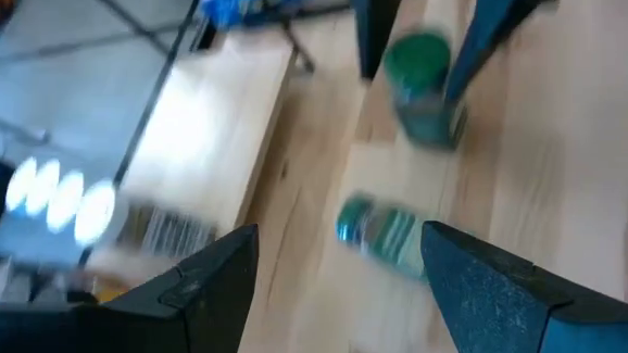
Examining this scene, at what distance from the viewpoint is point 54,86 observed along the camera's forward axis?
9.106 ft

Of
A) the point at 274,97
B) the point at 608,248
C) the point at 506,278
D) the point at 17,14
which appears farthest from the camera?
the point at 17,14

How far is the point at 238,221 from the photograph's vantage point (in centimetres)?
32.7

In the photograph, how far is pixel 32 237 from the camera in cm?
208.0

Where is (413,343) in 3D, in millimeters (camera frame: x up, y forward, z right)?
(-125, 262, 74)

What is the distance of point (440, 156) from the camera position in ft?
1.01

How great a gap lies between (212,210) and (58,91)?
3137 mm

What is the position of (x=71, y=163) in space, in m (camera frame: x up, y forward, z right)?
(0.084, 2.203, -1.563)

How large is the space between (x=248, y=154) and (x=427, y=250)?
0.27 m

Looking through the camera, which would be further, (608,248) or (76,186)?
(76,186)

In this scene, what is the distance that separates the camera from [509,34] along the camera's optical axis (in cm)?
20.3

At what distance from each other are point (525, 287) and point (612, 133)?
0.865 ft

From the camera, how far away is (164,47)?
2.21 metres

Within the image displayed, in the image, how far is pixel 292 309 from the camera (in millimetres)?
315

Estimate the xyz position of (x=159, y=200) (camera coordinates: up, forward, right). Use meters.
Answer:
(-0.026, 0.384, -0.172)

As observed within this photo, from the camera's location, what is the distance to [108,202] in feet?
0.80

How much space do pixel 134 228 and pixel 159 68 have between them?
2.17 meters

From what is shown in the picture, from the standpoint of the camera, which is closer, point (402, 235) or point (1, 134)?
point (402, 235)

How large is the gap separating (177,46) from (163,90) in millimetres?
1919

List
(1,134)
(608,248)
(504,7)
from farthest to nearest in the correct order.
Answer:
1. (1,134)
2. (608,248)
3. (504,7)

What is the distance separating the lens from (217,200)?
345mm

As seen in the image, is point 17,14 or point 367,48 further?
point 17,14

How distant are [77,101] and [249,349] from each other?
2.83 meters
